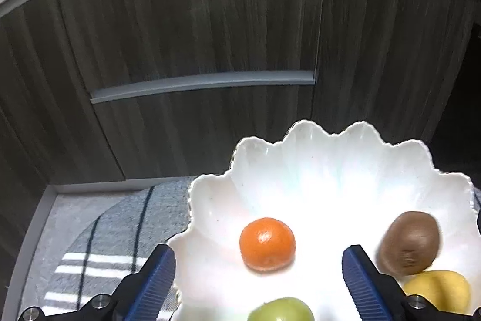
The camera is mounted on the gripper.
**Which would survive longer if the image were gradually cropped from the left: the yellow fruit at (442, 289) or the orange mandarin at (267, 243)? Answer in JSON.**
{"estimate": "the yellow fruit"}

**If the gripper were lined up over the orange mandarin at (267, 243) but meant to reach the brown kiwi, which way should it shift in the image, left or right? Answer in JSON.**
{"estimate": "right"}

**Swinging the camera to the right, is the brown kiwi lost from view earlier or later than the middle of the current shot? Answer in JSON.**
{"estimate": "later"}

